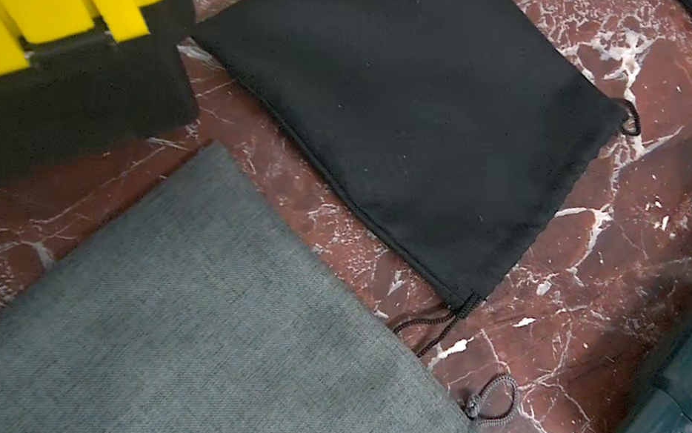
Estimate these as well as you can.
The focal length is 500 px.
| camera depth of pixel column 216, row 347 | 31cm. |
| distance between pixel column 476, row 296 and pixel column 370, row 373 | 8cm. |
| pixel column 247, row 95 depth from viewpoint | 36cm. |
